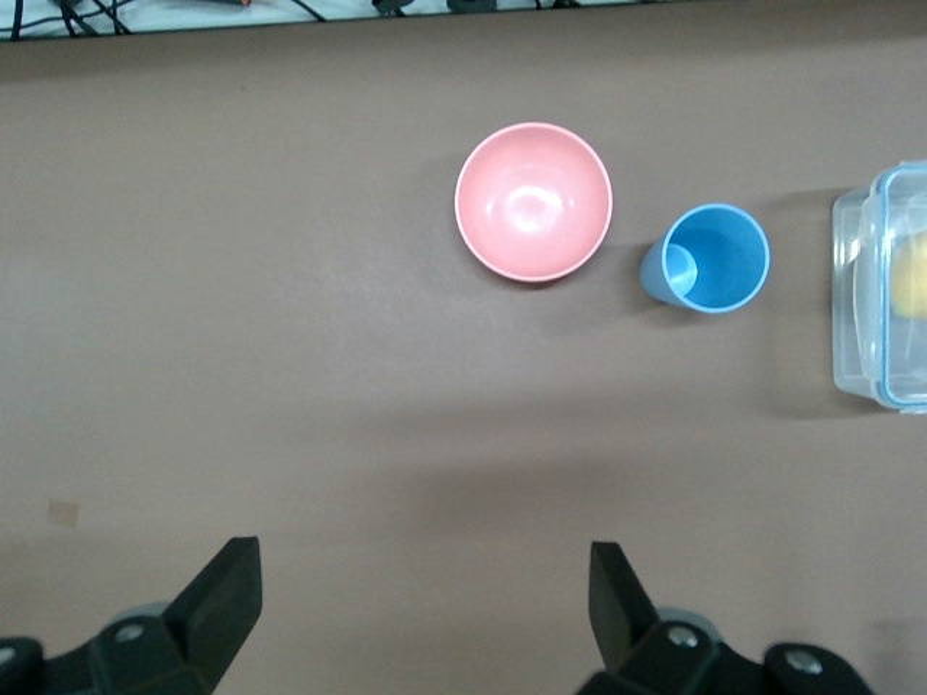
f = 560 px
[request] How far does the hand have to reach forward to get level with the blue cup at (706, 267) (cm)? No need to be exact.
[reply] Roughly 36 cm ahead of the tips.
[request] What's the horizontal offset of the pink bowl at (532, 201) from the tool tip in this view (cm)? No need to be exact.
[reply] Around 7 cm right.
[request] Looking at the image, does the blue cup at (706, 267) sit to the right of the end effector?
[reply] yes
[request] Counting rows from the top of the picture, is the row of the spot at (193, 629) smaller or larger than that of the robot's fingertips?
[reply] The row number is larger for the spot at (193, 629).
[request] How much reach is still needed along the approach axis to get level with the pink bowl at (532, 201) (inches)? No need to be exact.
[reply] The pink bowl at (532, 201): 15 in.
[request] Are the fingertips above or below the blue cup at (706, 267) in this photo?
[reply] The fingertips appear below the blue cup at (706, 267) in the photo.
